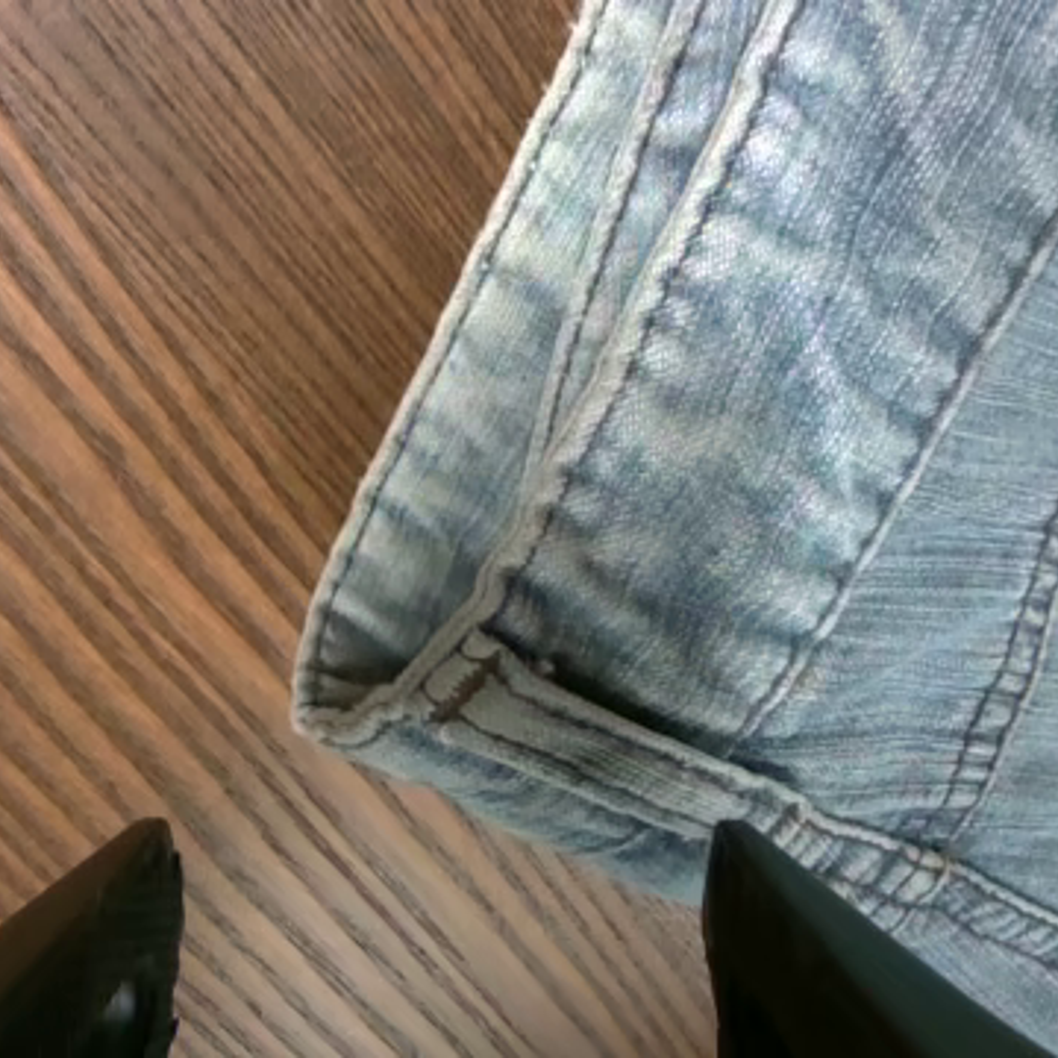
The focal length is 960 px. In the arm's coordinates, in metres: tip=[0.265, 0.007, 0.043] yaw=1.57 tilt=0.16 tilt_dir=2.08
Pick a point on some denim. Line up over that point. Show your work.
Denim: at (865, 548)
Spot straight below the gripper: (395, 621)
Gap right in the picture ≈ 0.073 m
Gap up in the picture ≈ 0.010 m
Picture right, in the arm's axes = (cos(yaw), sin(yaw)) = (cos(1.57), sin(1.57)) = (0.001, 1.000)
Picture up, in the arm's axes = (-sin(yaw), cos(yaw)) = (-1.000, 0.001)
Move = gap right × picture right + gap up × picture up = 0.073 × (0.001, 1.000) + 0.010 × (-1.000, 0.001) = (-0.010, 0.073) m
Goal = tip + move = (0.265, 0.007) + (-0.010, 0.073) = (0.255, 0.080) m
Length of the move = √((-0.010)² + 0.073²) = 0.074 m
Lined up before moving (within 0.02 m)? 0.074 ≥ 0.02, so no
